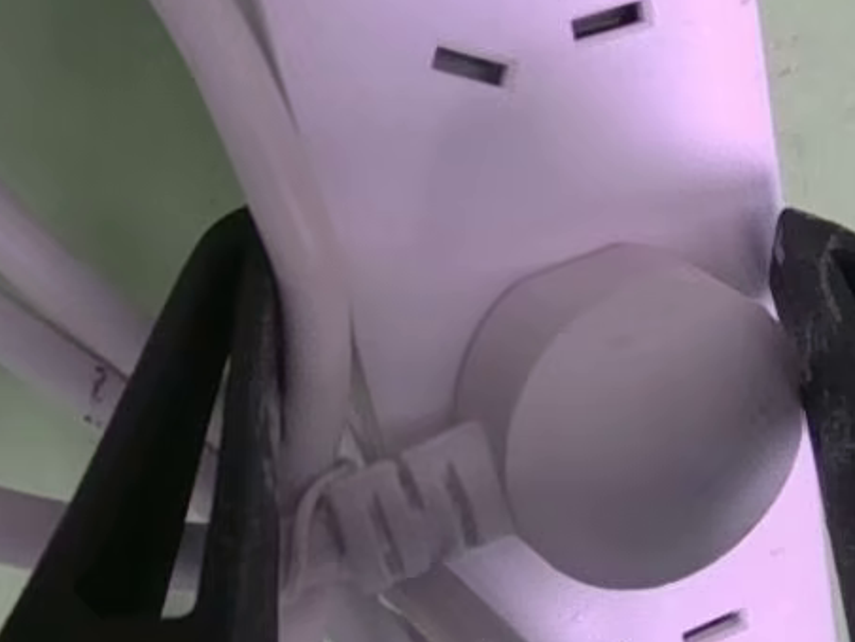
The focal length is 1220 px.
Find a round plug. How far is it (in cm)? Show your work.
Position in the image: (655, 425)
Edge pixels: (569, 261), (709, 564)
Apparent size = √((709 - 569)² + (564 - 261)²) = 334 px
Actual size ≈ 3.6 cm
Depth = focal length · actual size / apparent size = 1220 · 3.6 / 334 = 13.1 cm
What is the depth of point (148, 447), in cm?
10.2
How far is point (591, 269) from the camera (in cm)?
13.2
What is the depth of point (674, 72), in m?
0.135
